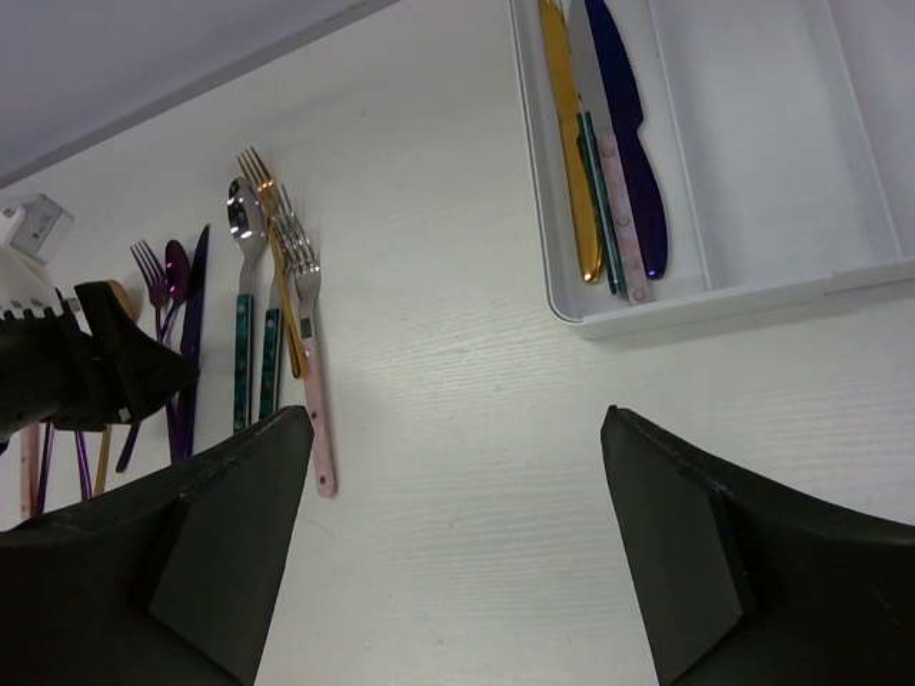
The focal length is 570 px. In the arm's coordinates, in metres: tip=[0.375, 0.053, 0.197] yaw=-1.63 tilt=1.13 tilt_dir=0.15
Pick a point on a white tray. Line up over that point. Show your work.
White tray: at (779, 136)
Spot straight below the gripper: (597, 447)
Offset right in the image ≈ 0.111 m
Offset up in the image ≈ 0.165 m
Image right, in the arm's axes = (cos(yaw), sin(yaw)) = (cos(-1.63), sin(-1.63)) = (-0.059, -0.998)
Image up, in the arm's axes = (-sin(yaw), cos(yaw)) = (0.998, -0.059)
Move = offset right * image right + offset up * image up = 0.111 * (-0.059, -0.998) + 0.165 * (0.998, -0.059) = (0.158, -0.121) m
New position = tip + move = (0.375, 0.053) + (0.158, -0.121) = (0.533, -0.068) m
Distance to move = sqrt(0.158^2 + (-0.121)^2) = 0.199 m
Lined up before moving (within 0.02 m)? 0.199 >= 0.02, so no
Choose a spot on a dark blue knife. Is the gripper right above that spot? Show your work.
Dark blue knife: at (624, 100)
Spot straight below the gripper: (597, 447)
Offset right in the image ≈ 0.032 m
Offset up in the image ≈ 0.208 m
Image right, in the arm's axes = (cos(yaw), sin(yaw)) = (cos(-1.63), sin(-1.63)) = (-0.059, -0.998)
Image up, in the arm's axes = (-sin(yaw), cos(yaw)) = (0.998, -0.059)
Move = offset right * image right + offset up * image up = 0.032 * (-0.059, -0.998) + 0.208 * (0.998, -0.059) = (0.206, -0.044) m
New position = tip + move = (0.375, 0.053) + (0.206, -0.044) = (0.581, 0.009) m
Distance to move = sqrt(0.206^2 + (-0.044)^2) = 0.211 m
Lined up (within 0.02 m)? 0.211 >= 0.02, so no
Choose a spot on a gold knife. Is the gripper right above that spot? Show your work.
Gold knife: at (569, 103)
Spot straight below the gripper: (597, 447)
Offset right in the image ≈ -0.002 m
Offset up in the image ≈ 0.216 m
Image right, in the arm's axes = (cos(yaw), sin(yaw)) = (cos(-1.63), sin(-1.63)) = (-0.059, -0.998)
Image up, in the arm's axes = (-sin(yaw), cos(yaw)) = (0.998, -0.059)
Move = offset right * image right + offset up * image up = -0.002 * (-0.059, -0.998) + 0.216 * (0.998, -0.059) = (0.216, -0.011) m
New position = tip + move = (0.375, 0.053) + (0.216, -0.011) = (0.591, 0.042) m
Distance to move = sqrt(0.216^2 + (-0.011)^2) = 0.216 m
Lined up (within 0.02 m)? 0.216 >= 0.02, so no
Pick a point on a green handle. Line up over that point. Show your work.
Green handle: at (246, 300)
Spot straight below the gripper: (597, 447)
Offset right in the image ≈ -0.266 m
Offset up in the image ≈ 0.119 m
Image right, in the arm's axes = (cos(yaw), sin(yaw)) = (cos(-1.63), sin(-1.63)) = (-0.059, -0.998)
Image up, in the arm's axes = (-sin(yaw), cos(yaw)) = (0.998, -0.059)
Move = offset right * image right + offset up * image up = -0.266 * (-0.059, -0.998) + 0.119 * (0.998, -0.059) = (0.134, 0.258) m
New position = tip + move = (0.375, 0.053) + (0.134, 0.258) = (0.509, 0.311) m
Distance to move = sqrt(0.134^2 + 0.258^2) = 0.291 m
Lined up before moving (within 0.02 m)? 0.291 >= 0.02, so no
